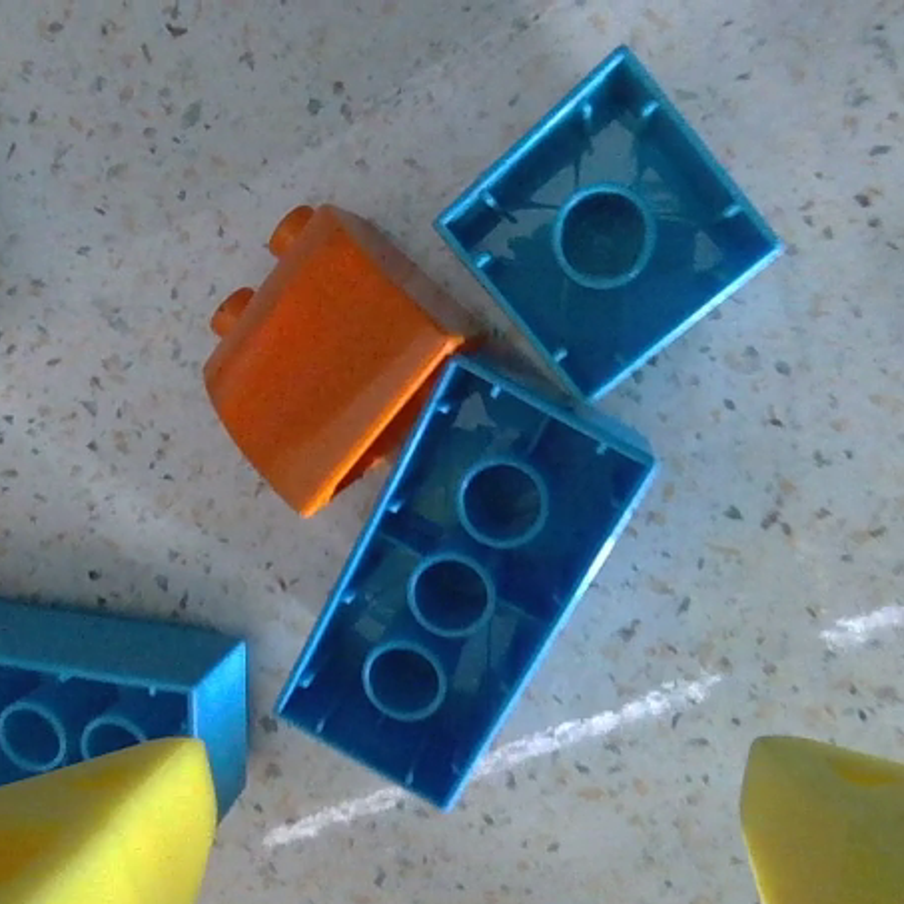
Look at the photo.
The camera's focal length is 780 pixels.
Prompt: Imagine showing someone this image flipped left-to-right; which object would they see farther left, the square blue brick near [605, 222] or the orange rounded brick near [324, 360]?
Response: The square blue brick

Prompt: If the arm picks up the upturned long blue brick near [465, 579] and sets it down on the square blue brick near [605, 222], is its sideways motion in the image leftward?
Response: No

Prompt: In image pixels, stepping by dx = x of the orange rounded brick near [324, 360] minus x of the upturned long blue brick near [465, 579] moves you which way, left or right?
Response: Left

